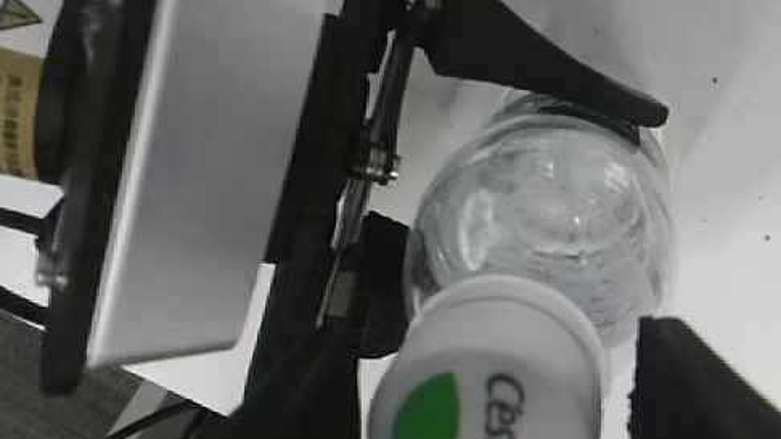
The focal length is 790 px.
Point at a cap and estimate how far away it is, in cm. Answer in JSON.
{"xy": [486, 417], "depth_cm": 9.9}
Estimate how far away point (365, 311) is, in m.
0.208
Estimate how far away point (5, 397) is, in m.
1.162
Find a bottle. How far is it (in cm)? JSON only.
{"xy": [539, 259], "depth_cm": 15.6}
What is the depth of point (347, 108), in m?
0.180
